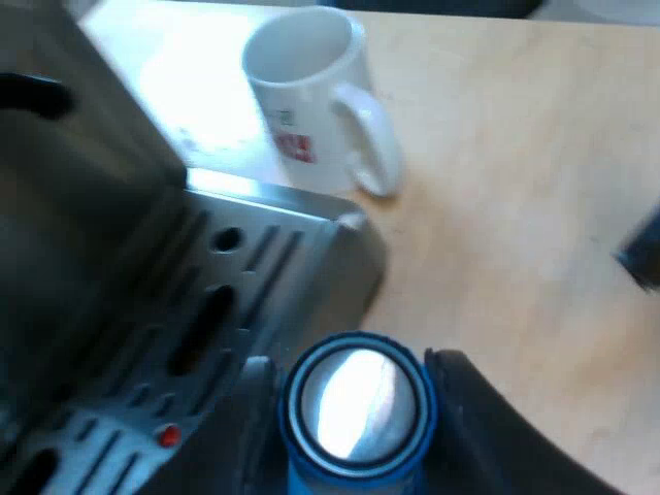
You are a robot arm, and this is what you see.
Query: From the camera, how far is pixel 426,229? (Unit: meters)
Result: 0.402 m
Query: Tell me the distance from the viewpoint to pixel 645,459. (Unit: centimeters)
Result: 28.9 cm
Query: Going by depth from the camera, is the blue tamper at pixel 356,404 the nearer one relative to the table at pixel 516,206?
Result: yes
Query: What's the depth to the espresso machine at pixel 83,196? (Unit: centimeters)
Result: 33.1 cm
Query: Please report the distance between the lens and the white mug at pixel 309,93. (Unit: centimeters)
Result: 36.8 cm
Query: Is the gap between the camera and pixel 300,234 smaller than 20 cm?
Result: no
